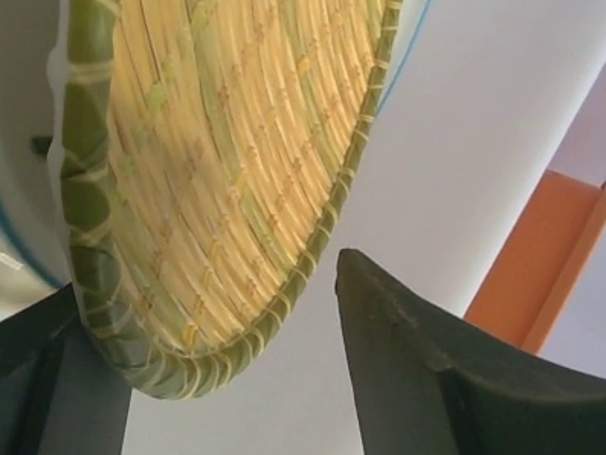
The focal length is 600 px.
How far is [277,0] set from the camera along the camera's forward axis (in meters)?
0.166

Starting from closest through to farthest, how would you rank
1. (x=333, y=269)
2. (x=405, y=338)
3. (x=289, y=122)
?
(x=405, y=338)
(x=289, y=122)
(x=333, y=269)

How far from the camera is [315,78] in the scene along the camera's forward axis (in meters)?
0.196

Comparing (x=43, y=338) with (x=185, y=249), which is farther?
(x=185, y=249)

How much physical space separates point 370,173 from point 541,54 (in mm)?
97

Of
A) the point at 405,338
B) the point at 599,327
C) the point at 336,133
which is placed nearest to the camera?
the point at 405,338

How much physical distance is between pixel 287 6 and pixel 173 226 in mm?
73

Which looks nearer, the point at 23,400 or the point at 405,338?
the point at 23,400

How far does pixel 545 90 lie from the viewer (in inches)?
10.86

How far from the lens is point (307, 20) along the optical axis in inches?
7.20

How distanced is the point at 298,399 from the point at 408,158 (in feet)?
0.372

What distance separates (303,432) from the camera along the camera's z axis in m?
0.238

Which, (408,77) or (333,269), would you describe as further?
(408,77)

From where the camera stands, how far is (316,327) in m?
0.249

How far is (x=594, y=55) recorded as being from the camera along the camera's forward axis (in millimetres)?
283

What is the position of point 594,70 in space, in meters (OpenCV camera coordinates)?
(0.135, -0.073, 0.285)

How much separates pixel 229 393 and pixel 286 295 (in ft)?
0.209

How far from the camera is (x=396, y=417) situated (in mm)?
97

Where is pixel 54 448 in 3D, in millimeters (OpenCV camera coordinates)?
(-34, 30, 80)

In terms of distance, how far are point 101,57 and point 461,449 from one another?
66 millimetres

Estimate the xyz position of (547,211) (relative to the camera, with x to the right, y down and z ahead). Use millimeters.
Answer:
(171, -12, 438)

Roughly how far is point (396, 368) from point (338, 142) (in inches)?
5.31

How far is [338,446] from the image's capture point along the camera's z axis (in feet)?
0.771
